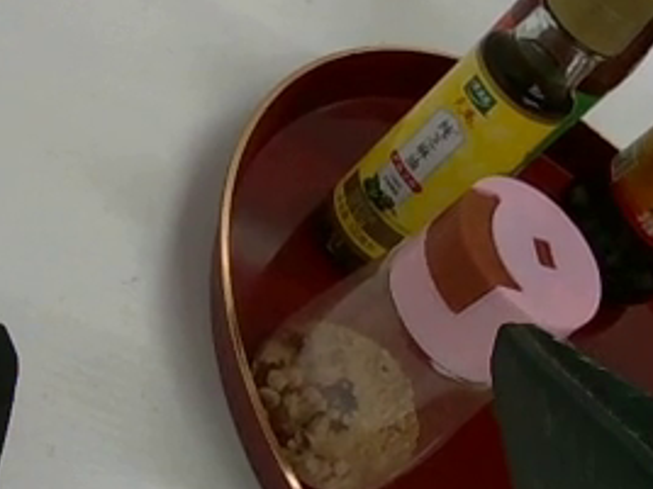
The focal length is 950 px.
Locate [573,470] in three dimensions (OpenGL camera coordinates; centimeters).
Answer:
(2.8, -2.6, -11.0)

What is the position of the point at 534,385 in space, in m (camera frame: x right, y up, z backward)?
(0.027, -0.019, -0.127)

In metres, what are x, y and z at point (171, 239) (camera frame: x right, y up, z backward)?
(-0.055, 0.002, -0.334)

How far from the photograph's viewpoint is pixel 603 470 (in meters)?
0.100

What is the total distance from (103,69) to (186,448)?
6.06 inches

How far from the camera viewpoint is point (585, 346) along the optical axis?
424 mm

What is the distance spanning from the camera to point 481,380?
25.9 centimetres

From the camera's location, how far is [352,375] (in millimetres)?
276

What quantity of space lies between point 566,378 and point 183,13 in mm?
324

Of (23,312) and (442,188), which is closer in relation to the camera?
(23,312)

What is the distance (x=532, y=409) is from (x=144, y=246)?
0.218m

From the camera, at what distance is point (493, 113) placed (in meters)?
0.302

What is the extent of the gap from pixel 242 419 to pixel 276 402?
1.2cm

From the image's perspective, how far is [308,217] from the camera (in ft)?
1.220

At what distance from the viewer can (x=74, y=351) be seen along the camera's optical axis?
289 mm

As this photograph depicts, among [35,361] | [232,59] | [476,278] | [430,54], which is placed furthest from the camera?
[430,54]

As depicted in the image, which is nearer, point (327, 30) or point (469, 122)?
point (469, 122)

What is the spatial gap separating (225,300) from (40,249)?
0.204 ft

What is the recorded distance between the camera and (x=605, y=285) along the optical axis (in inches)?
17.07

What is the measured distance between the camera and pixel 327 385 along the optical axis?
28.3 centimetres

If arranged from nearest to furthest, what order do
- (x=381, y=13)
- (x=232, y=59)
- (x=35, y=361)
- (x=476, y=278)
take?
(x=476, y=278), (x=35, y=361), (x=232, y=59), (x=381, y=13)

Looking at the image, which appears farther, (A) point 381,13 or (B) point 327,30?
(A) point 381,13

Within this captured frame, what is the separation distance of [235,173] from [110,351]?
3.01 inches
